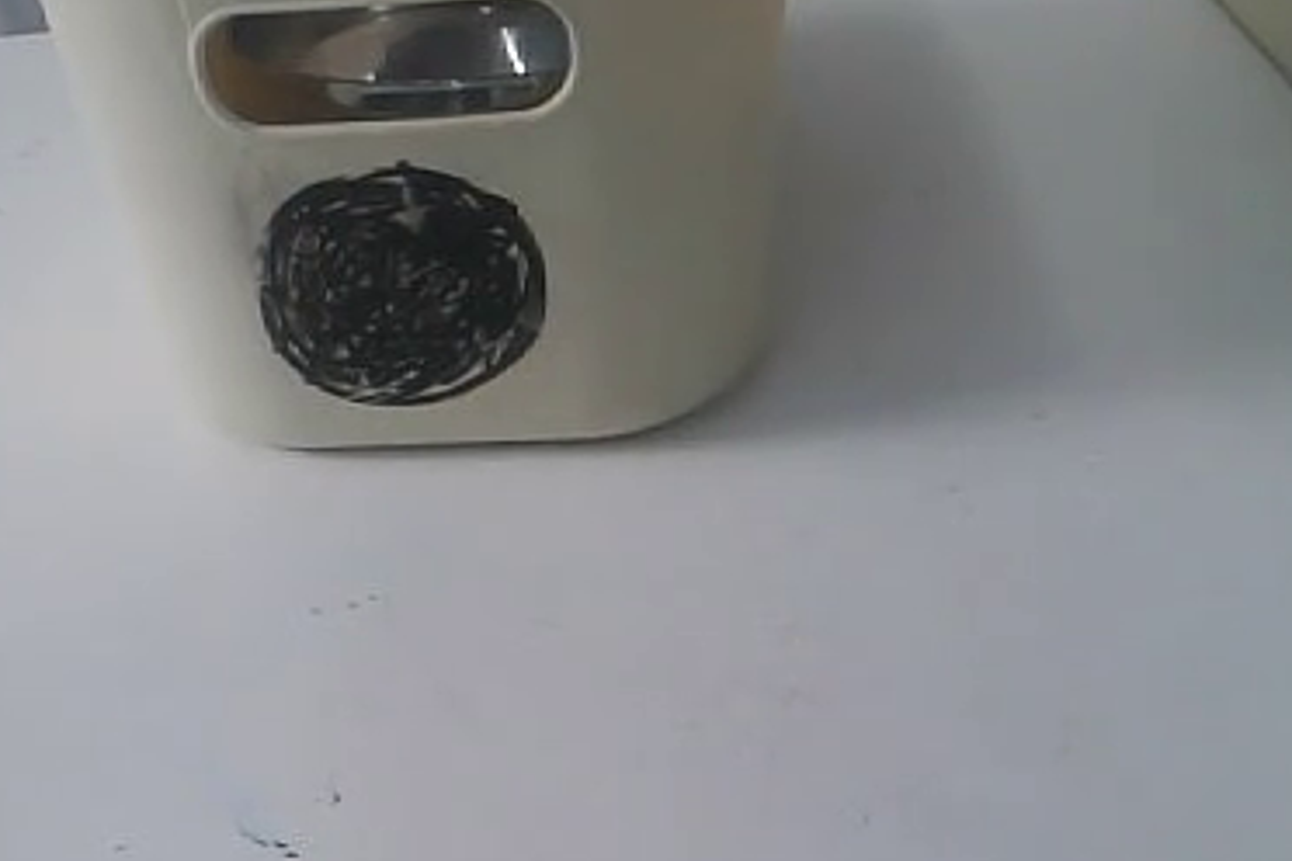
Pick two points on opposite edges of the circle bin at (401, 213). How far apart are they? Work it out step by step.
Actual size: about 15.4 cm
Opposite edges: (95, 138), (776, 138)
Apparent size = 776 - 95 = 681 px
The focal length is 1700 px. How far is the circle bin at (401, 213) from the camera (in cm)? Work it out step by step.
Distance = focal length * actual size / apparent size = 1700 * 15.4 / 681 = 38.4 cm
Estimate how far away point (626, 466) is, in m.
0.418
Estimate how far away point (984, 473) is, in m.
0.399
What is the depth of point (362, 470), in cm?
43.0
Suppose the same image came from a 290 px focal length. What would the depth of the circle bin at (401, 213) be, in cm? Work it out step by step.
Distance = focal length * actual size / apparent size = 290 * 15.4 / 681 = 6.6 cm
